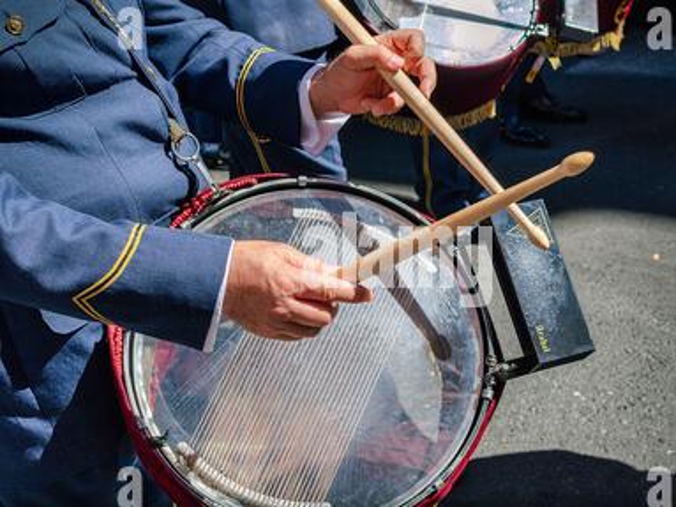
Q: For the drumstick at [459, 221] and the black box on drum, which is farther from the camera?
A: the black box on drum
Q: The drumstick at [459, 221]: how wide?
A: around 0.014 meters
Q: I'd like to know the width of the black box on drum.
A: around 0.073 meters
